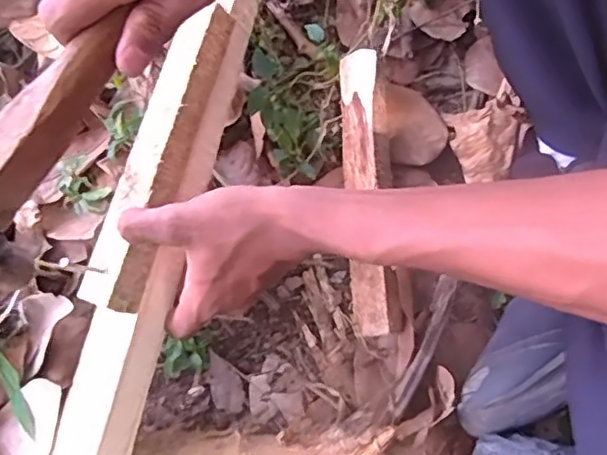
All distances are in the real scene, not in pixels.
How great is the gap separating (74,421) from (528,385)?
0.281 m

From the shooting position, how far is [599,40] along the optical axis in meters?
0.382

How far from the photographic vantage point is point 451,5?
1.645 ft

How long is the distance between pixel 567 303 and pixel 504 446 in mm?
111

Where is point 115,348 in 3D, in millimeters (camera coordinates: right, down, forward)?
(-117, 76, 389)

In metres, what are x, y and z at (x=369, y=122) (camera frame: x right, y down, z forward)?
(0.048, -0.076, 0.443)

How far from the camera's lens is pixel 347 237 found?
0.327 m

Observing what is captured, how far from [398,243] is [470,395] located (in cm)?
13.0

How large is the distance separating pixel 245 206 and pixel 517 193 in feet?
0.486

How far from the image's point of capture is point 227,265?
1.181 feet

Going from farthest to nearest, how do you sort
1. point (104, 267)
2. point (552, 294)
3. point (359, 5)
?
point (359, 5) > point (104, 267) > point (552, 294)

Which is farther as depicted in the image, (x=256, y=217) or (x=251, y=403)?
(x=251, y=403)

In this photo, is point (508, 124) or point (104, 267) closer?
point (104, 267)

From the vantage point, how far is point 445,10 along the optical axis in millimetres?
503

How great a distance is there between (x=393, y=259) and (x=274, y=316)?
0.175m

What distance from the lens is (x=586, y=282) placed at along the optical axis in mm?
264

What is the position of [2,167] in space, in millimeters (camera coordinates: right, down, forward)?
(-131, -26, 274)

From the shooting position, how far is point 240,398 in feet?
1.467

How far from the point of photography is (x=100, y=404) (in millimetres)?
387

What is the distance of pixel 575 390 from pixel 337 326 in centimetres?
17.7

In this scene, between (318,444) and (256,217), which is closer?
(256,217)

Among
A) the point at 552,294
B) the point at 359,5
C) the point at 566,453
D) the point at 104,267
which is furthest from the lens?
the point at 359,5

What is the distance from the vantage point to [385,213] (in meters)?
0.325
